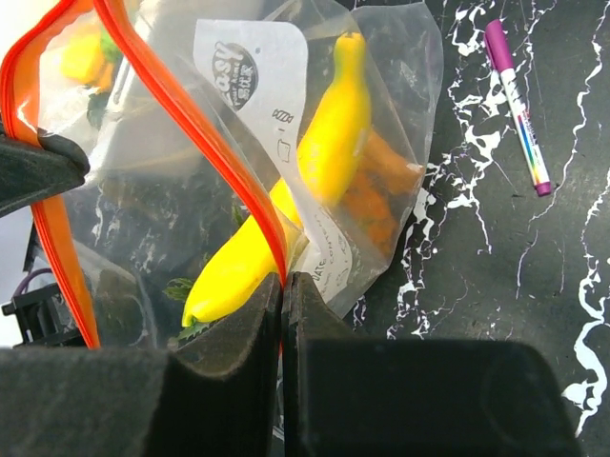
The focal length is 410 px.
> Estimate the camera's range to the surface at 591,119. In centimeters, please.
approximately 29.2 centimeters
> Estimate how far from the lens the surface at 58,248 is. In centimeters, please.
approximately 18.4 centimeters
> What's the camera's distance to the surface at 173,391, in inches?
approximately 1.6 inches
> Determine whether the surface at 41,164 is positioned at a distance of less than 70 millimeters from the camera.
no
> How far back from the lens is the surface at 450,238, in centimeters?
approximately 33.9 centimeters
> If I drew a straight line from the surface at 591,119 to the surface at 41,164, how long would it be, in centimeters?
approximately 33.8 centimeters
